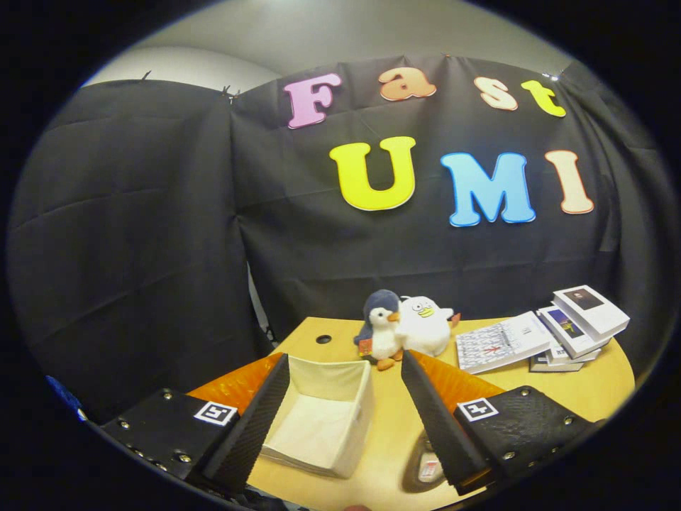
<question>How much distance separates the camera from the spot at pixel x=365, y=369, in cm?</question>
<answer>~35.2 cm</answer>
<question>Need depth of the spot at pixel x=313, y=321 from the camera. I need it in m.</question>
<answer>~0.886 m</answer>
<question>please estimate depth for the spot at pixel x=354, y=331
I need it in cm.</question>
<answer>~75.8 cm</answer>
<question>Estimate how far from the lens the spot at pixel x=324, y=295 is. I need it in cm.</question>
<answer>~98.9 cm</answer>
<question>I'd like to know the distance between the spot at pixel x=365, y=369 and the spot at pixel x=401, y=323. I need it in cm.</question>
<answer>~23.0 cm</answer>
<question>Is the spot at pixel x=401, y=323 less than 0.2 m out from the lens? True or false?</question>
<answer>false</answer>
